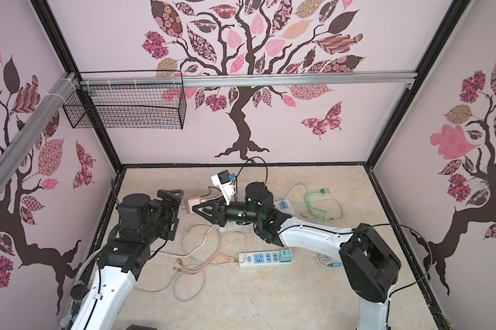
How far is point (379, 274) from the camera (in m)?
0.505
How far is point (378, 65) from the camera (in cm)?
93.9
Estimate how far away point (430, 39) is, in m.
0.862
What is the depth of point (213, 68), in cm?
93.5
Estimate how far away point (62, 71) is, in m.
0.883
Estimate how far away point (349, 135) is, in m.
1.186
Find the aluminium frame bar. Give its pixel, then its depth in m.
(59, 93), 0.811 m
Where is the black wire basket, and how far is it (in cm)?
(151, 99), 96.8 cm
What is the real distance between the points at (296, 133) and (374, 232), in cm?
73.0
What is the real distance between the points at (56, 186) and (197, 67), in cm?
61.0
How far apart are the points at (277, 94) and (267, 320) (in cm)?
80.1
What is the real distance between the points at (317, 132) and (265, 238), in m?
0.686
